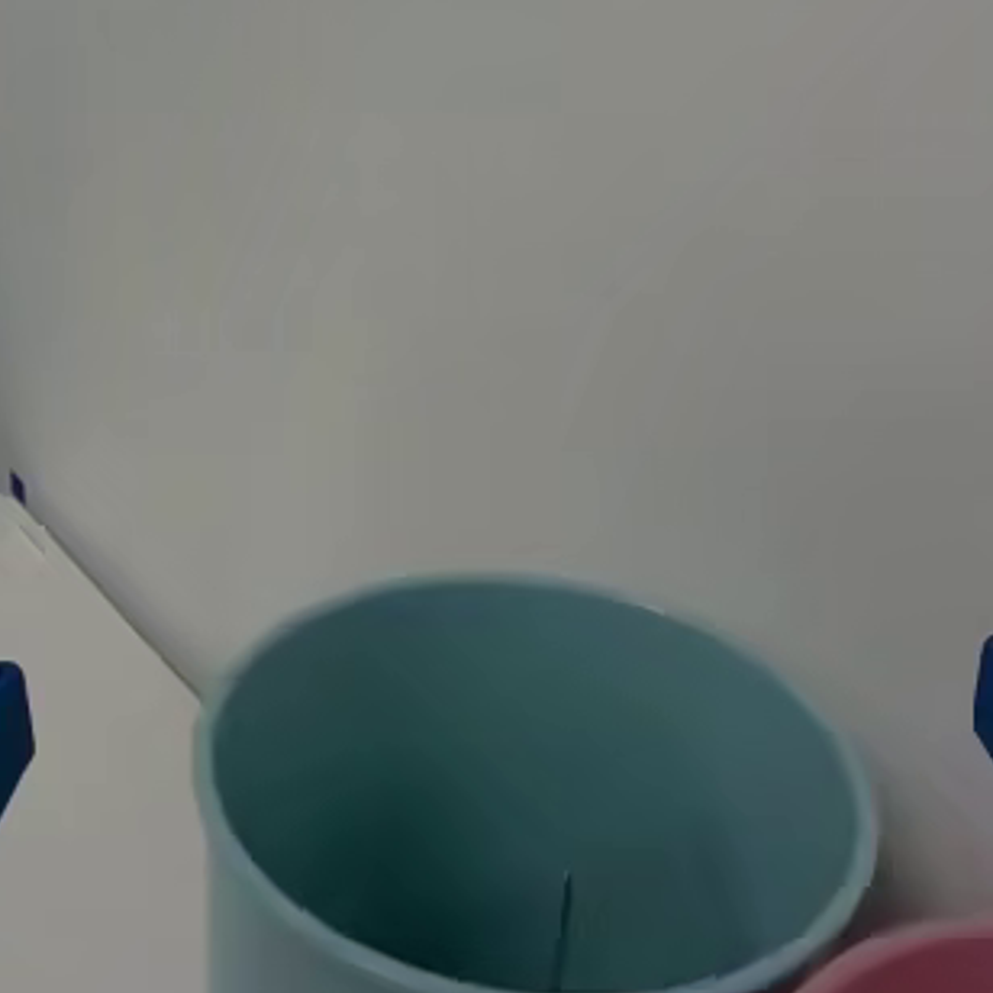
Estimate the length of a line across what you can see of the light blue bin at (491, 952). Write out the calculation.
Physical size: about 12.9 cm
Edges: (214, 963), (804, 963)
Apparent size = 804 - 214 = 590 px
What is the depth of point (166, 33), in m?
0.61
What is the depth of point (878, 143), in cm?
32.0
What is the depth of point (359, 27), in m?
0.49
